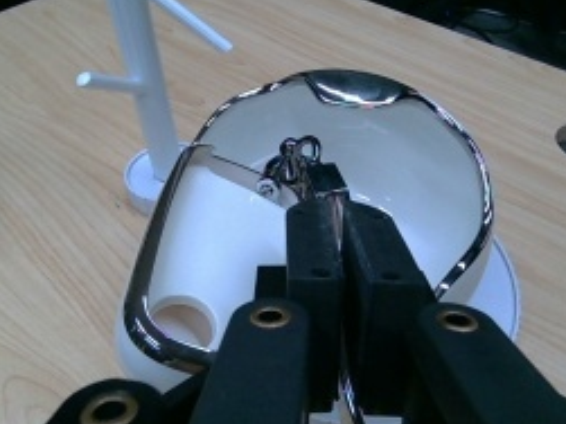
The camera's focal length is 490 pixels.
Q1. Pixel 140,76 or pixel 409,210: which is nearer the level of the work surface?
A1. Pixel 409,210.

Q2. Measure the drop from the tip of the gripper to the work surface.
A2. 0.144m.

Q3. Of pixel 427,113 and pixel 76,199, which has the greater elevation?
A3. Pixel 427,113.

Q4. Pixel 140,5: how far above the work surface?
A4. 0.125m.

